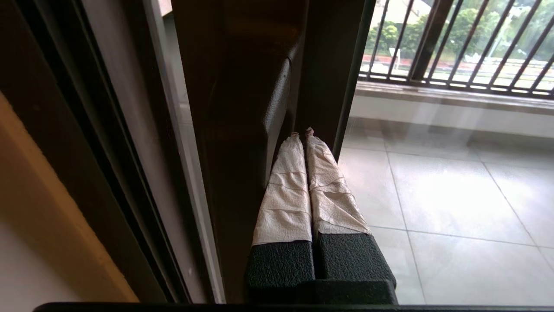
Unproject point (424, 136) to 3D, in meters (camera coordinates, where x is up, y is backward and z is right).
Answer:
(0.153, -1.780, 0.927)

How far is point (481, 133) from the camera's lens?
1.81 metres

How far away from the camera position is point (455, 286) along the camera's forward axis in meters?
1.13

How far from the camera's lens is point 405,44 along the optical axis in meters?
1.69

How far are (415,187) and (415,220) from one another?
0.689 feet

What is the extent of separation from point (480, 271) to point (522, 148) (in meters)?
1.01

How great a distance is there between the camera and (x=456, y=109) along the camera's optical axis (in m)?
1.74

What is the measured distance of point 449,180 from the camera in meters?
1.53

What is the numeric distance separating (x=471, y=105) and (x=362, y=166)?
2.685 feet

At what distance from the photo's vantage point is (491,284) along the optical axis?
3.767 feet

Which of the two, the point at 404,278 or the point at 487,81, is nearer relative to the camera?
the point at 404,278

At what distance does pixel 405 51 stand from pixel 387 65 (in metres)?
0.12

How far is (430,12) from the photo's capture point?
1557 mm

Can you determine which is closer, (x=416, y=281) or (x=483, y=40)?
(x=416, y=281)

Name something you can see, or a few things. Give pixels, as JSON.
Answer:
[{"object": "small dark lever handle", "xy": [277, 108]}]

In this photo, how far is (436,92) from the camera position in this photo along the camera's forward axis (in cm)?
181.1

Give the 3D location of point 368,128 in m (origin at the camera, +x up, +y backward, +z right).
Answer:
(0.205, -1.808, 0.582)
